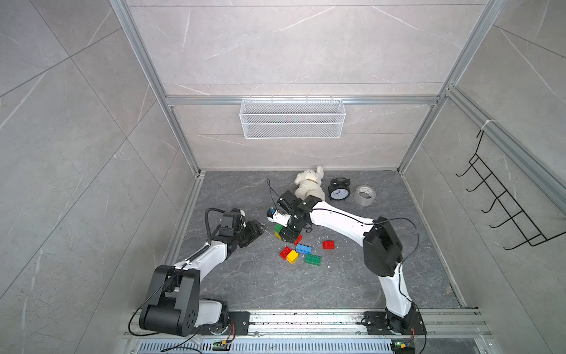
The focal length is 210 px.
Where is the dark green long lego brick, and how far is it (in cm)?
(318, 260), 88.1 cm
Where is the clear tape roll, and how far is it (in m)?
(368, 189), 1.109 m
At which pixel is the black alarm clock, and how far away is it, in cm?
(339, 189), 103.4 cm
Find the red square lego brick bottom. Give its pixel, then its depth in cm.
(285, 252), 90.4 cm
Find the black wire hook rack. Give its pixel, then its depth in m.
(518, 216), 0.641 m
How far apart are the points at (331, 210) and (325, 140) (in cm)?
59.3
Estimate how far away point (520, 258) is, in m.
0.64
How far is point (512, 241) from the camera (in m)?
0.67
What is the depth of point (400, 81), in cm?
89.2
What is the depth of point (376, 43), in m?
0.78
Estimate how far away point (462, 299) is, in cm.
84.9
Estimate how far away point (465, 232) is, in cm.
84.6
